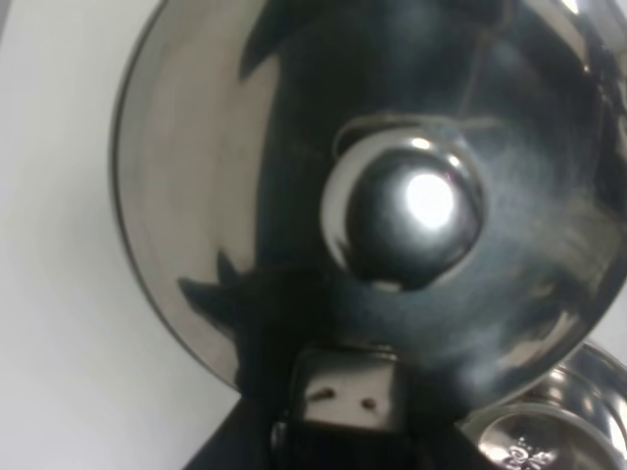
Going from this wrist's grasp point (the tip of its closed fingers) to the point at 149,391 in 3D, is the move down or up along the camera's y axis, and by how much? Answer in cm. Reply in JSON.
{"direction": "down", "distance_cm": 3.5}

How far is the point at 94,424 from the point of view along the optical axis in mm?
265

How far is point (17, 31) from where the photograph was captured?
28.5cm

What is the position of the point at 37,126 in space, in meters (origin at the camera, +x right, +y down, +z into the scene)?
(-0.131, -0.053, 0.280)

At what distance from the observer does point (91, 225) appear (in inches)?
10.62

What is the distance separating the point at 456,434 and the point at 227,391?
171 millimetres

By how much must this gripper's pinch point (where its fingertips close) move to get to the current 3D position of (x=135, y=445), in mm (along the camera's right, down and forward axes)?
(-83, 59, 135)

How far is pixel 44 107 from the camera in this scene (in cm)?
27.9

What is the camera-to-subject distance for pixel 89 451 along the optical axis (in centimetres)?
26.5

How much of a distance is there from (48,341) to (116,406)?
0.045 m

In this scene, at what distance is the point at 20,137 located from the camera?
28.2 cm

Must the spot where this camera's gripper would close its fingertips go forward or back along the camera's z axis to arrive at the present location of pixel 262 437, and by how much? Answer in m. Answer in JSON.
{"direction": "back", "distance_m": 0.034}

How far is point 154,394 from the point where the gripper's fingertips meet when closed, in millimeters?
157

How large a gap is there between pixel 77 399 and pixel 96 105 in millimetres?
132

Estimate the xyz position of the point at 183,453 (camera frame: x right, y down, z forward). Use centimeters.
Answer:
(-5.7, 9.0, 25.2)

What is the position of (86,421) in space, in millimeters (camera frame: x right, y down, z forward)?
(-103, 81, 266)

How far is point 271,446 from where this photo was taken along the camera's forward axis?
89 millimetres

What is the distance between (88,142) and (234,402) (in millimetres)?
134

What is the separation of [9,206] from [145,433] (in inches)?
4.89

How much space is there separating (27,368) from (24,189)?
83 mm

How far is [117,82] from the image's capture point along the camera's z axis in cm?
26.9

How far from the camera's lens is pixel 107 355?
0.868ft
